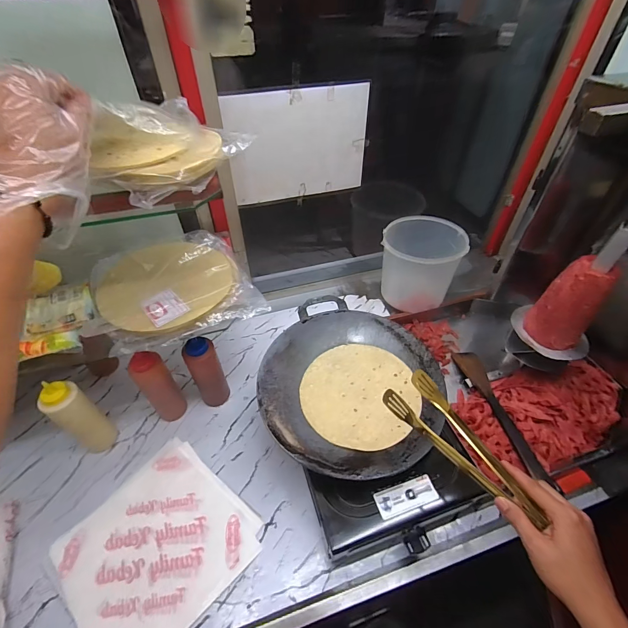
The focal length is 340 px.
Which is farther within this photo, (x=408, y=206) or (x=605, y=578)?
(x=408, y=206)

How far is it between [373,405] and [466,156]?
2.883 feet

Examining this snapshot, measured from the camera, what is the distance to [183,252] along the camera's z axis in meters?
0.647

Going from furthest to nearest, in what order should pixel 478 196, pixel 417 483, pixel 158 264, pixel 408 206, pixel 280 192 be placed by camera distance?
pixel 478 196 → pixel 408 206 → pixel 280 192 → pixel 158 264 → pixel 417 483

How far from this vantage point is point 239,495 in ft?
2.054

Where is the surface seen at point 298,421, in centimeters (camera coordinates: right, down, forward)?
(-2.7, 18.3, 58.0)

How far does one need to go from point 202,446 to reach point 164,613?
25.3 centimetres

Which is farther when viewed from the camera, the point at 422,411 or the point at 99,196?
the point at 422,411

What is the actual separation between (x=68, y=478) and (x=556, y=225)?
1151 mm

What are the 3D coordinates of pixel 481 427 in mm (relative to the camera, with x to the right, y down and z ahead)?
(304, 206, 619)

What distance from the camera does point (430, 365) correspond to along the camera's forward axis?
64.2 centimetres

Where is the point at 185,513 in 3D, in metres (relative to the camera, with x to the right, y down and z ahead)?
(-0.231, 0.357, 0.610)

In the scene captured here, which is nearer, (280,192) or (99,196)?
(99,196)

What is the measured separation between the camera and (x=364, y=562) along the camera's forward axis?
21.68 inches

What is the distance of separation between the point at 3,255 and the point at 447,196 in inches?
47.10

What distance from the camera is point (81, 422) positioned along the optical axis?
0.617m

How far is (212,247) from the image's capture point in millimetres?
657

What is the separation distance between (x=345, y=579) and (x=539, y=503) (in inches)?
12.81

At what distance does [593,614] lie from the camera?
0.332 m

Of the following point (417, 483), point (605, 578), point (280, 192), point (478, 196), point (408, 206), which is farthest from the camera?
point (478, 196)

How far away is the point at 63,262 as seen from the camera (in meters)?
0.871

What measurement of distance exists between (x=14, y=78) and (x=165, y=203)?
0.532 feet

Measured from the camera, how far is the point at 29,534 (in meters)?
0.591
